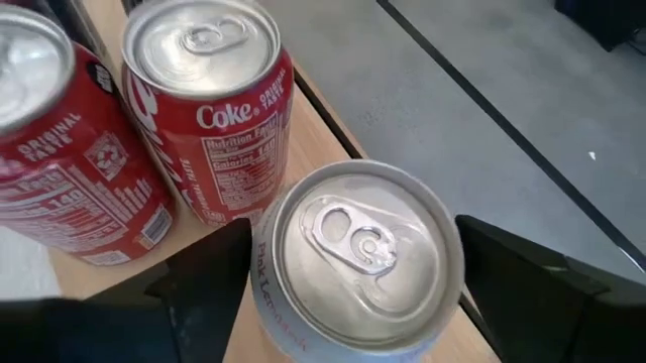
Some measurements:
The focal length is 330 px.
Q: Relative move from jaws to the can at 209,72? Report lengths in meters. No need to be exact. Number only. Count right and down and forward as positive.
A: -0.05, -0.05, +0.02
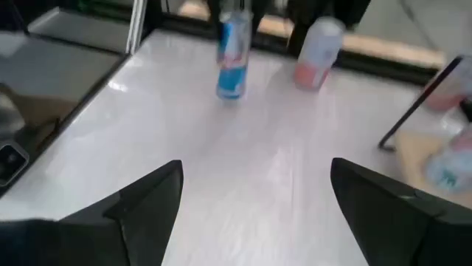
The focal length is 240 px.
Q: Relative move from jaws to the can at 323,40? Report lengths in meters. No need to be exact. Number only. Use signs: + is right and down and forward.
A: +0.14, -0.06, +0.35
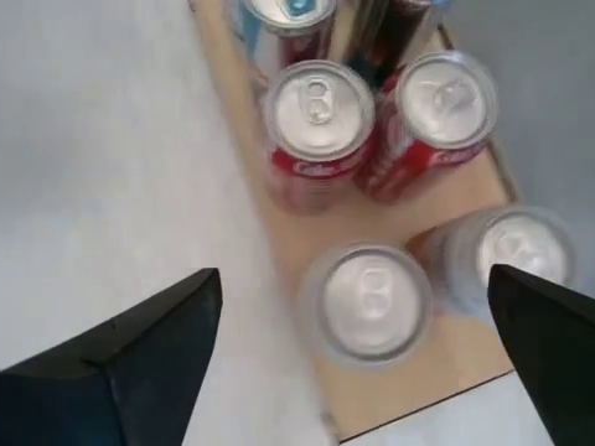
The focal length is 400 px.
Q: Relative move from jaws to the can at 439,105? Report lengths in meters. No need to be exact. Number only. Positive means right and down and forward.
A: +0.05, -0.04, +0.11
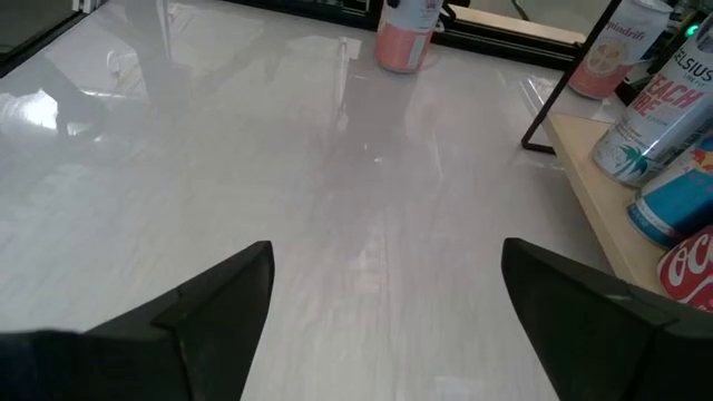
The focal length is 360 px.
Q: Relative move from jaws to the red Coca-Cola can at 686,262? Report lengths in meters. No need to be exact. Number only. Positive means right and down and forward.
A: +0.19, +0.06, +0.10
